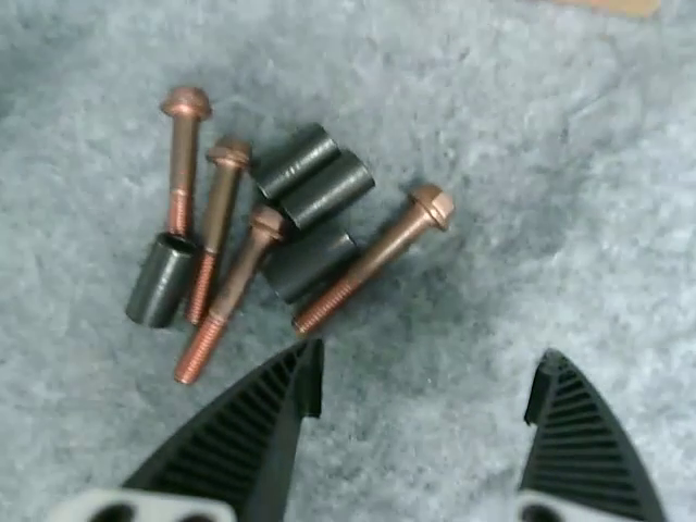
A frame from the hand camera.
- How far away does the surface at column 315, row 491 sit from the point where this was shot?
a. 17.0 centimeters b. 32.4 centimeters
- a
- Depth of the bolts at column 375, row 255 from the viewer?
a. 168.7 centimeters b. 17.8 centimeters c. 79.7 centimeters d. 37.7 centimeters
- b
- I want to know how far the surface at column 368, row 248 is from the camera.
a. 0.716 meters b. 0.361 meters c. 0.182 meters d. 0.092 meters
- c
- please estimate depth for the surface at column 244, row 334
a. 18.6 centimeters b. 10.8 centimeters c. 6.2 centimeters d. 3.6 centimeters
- a
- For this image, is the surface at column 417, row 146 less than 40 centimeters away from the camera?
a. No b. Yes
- b
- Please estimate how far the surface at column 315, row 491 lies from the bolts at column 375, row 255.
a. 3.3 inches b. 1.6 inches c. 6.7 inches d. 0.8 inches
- a
